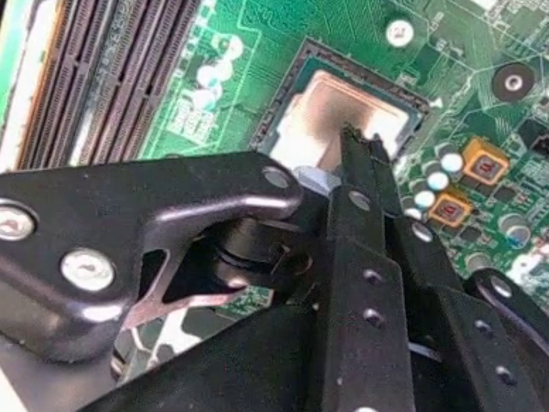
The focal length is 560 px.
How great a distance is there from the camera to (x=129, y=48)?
0.16 meters

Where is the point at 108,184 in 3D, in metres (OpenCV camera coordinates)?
(-0.025, -0.003, 0.087)

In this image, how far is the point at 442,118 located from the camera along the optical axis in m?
0.16

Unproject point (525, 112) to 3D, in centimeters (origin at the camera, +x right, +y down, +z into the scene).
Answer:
(7.4, -2.8, 16.1)

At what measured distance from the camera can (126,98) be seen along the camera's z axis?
164 mm

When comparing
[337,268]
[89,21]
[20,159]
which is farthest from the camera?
[20,159]

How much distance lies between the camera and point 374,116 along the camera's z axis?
0.524ft

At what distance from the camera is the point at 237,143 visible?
17.5 cm

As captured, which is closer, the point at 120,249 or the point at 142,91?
the point at 120,249

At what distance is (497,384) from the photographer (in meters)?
0.08

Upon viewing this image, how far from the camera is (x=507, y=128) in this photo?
0.16 m

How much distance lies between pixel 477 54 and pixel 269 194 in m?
0.09

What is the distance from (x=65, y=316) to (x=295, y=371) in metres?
0.03

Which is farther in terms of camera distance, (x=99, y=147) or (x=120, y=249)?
(x=99, y=147)

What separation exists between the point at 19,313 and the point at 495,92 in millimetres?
138

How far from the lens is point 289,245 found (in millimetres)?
110

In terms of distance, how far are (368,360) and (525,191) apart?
126 millimetres

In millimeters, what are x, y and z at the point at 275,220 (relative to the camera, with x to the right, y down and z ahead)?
(0, 3, 108)

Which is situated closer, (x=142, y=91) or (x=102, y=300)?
(x=102, y=300)

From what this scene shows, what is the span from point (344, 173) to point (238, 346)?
0.216ft

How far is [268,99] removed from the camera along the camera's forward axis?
0.545ft

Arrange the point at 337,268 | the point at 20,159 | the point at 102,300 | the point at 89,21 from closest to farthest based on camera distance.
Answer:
the point at 102,300 < the point at 337,268 < the point at 89,21 < the point at 20,159
